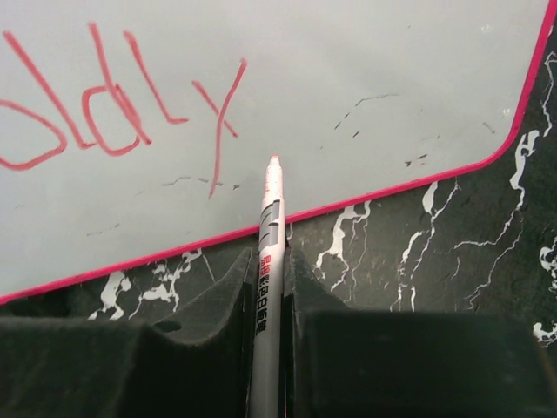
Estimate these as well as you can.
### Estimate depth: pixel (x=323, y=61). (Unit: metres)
Roughly 0.178 metres from the viewpoint.

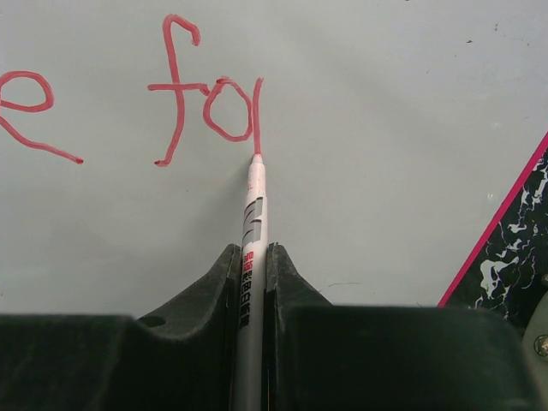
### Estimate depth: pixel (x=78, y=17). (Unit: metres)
Roughly 0.135 metres from the viewpoint.

